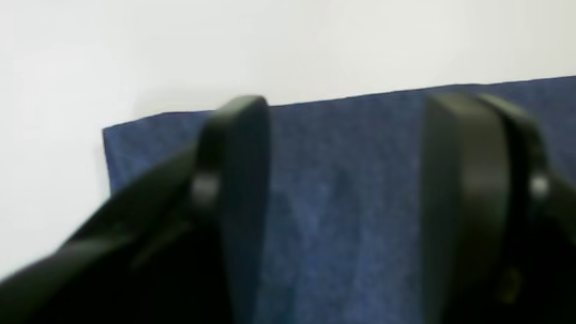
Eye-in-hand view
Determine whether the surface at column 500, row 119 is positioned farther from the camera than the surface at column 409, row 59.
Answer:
nope
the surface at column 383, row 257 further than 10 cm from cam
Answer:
yep
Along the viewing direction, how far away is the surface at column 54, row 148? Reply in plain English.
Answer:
In this image, the depth of the surface at column 54, row 148 is roughly 21.4 cm.
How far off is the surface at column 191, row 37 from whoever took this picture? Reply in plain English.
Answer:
In this image, the depth of the surface at column 191, row 37 is roughly 21.9 cm.
